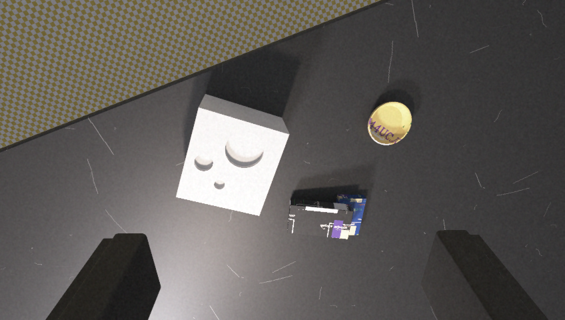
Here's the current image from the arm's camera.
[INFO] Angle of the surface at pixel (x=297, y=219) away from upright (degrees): 80
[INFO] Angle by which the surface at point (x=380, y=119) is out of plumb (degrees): 90
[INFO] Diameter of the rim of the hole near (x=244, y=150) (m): 0.04
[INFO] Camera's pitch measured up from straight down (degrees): 24
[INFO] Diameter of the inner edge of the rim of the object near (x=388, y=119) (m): 0.05
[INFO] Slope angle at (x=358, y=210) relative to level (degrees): 0
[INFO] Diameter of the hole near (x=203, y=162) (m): 0.02
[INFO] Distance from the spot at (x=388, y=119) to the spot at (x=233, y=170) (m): 0.21
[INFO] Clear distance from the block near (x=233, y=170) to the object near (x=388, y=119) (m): 0.11
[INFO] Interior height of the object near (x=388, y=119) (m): 0.01
